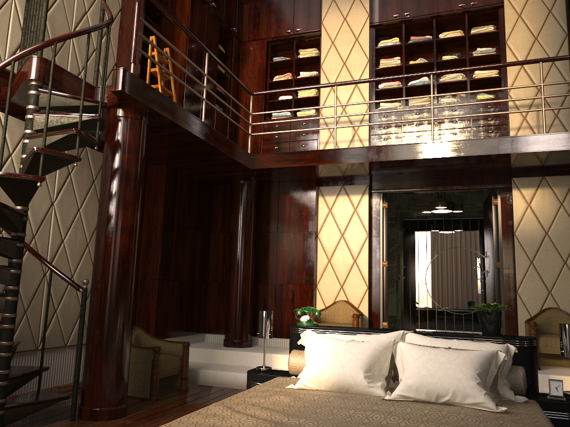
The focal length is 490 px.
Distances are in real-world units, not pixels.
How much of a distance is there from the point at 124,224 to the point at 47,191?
974mm

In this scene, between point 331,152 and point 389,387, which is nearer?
point 389,387

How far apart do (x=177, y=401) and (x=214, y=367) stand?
89 centimetres

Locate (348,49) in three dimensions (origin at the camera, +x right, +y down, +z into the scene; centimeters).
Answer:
(78, -200, 601)

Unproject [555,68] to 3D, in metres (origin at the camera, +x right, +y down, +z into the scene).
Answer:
(2.84, -1.52, 5.18)

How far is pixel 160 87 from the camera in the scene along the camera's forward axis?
472 centimetres

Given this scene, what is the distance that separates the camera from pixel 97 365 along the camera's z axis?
3.36m

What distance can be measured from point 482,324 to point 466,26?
3.96 meters

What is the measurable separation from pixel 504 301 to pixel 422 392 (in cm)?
323

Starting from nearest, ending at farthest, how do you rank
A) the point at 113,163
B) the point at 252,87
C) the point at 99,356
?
the point at 99,356 < the point at 113,163 < the point at 252,87

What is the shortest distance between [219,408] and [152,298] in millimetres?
3129

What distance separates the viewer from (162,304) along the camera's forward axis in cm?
512

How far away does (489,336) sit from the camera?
301cm

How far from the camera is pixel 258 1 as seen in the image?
7.01m

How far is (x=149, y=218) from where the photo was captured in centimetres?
522

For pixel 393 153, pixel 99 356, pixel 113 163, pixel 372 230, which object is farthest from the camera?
pixel 372 230

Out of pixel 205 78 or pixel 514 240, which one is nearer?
pixel 205 78

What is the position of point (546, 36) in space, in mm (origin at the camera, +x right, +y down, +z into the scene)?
(2786, -1884, 5263)

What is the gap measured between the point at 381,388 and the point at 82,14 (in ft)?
13.4

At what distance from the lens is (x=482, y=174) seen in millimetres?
5279

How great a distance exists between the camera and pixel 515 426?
1972 mm

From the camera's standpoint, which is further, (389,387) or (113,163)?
(113,163)

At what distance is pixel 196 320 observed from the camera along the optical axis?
18.9ft
